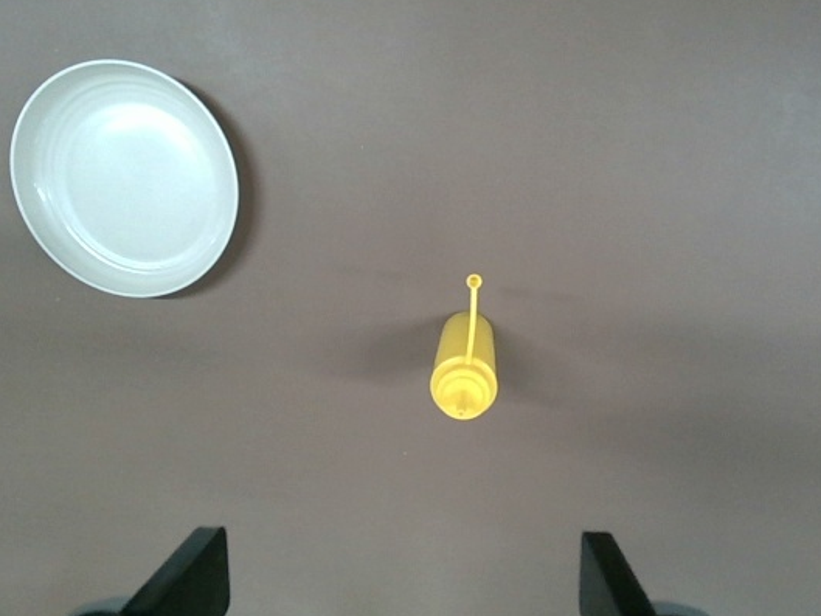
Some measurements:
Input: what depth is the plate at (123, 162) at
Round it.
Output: 53 cm
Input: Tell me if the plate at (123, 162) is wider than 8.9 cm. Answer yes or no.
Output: yes
